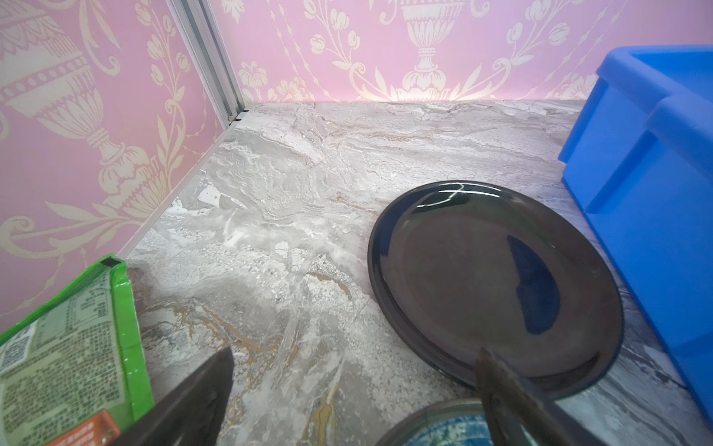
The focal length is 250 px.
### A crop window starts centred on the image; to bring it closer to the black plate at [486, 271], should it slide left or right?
right

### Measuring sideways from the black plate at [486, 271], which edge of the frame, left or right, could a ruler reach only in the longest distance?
left

